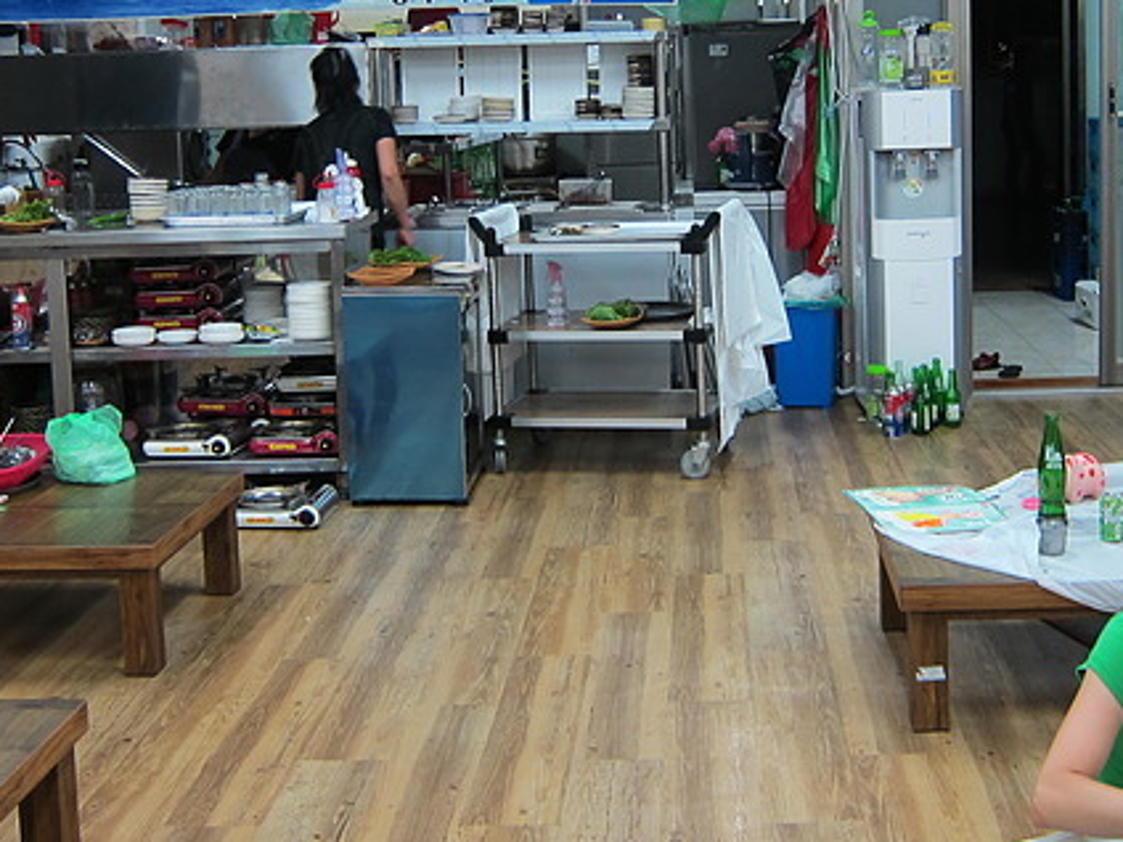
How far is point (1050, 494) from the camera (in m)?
3.637
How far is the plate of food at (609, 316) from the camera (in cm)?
609.4
